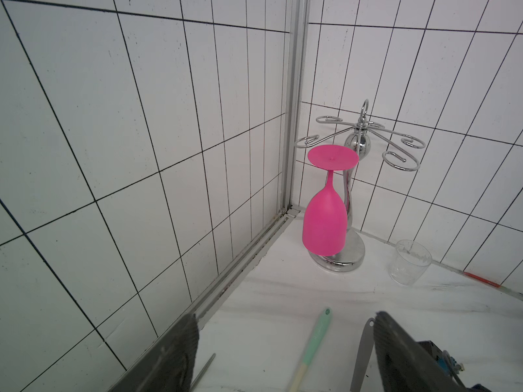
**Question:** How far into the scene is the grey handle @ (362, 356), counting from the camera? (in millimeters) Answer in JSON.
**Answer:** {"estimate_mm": 370}

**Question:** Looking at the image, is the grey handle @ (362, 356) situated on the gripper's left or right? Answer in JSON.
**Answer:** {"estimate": "right"}

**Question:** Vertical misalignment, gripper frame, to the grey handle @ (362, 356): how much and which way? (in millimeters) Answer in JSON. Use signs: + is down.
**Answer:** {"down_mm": 303}

